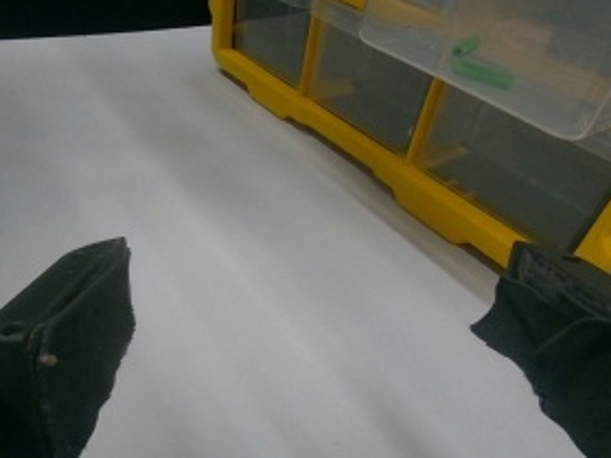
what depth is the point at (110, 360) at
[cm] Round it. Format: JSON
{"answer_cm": 9}
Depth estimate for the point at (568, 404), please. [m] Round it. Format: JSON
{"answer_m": 0.08}
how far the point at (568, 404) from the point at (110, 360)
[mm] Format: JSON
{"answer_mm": 78}
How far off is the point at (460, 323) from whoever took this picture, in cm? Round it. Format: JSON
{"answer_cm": 26}
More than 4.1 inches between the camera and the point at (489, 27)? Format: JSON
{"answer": true}
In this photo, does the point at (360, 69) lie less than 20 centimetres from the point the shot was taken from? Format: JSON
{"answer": false}
